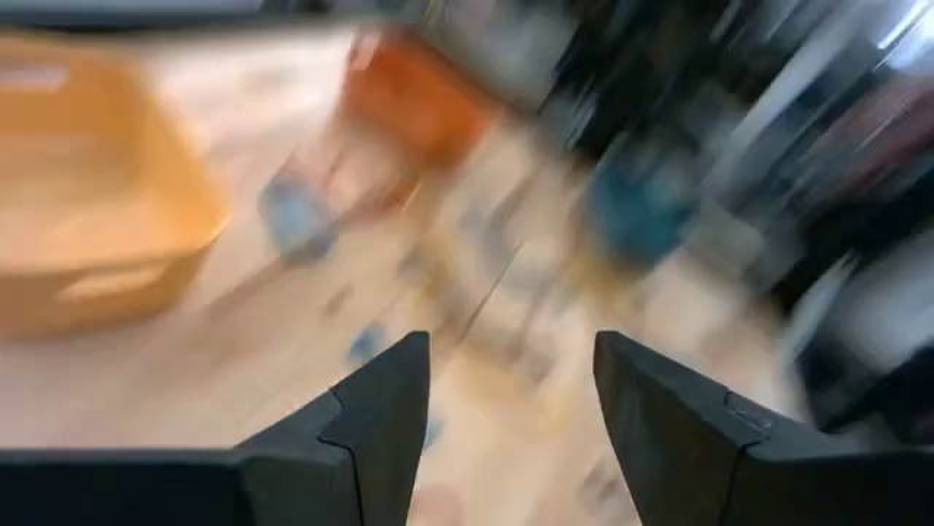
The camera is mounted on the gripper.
the yellow plastic tub seen at (114, 211) sideways correction	20.6 centimetres to the left
the yellow plastic tub seen at (114, 211) approach-axis distance ahead of gripper	15.4 centimetres
